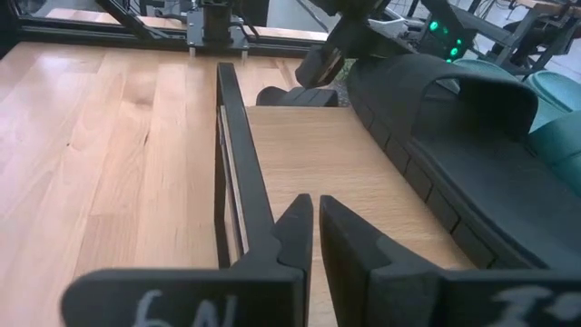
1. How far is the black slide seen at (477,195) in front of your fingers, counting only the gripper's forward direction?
That'd be 0.05 m.
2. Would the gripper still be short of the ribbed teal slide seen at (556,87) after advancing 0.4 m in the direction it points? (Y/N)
N
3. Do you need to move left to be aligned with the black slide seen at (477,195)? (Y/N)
N
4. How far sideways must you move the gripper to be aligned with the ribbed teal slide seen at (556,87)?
Roughly 0.25 m to the right for the ribbed teal slide seen at (556,87).
